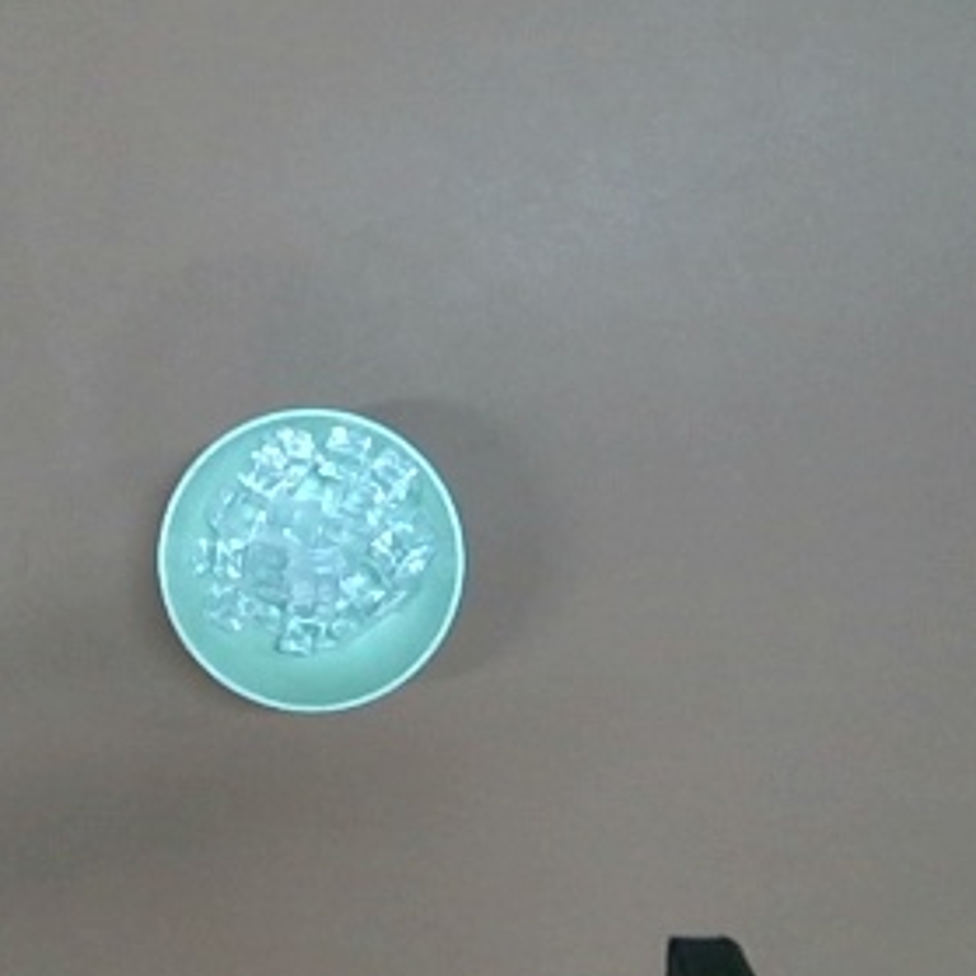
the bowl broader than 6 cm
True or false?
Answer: True
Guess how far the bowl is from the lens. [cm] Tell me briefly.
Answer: Roughly 62.5 cm from the viewpoint.
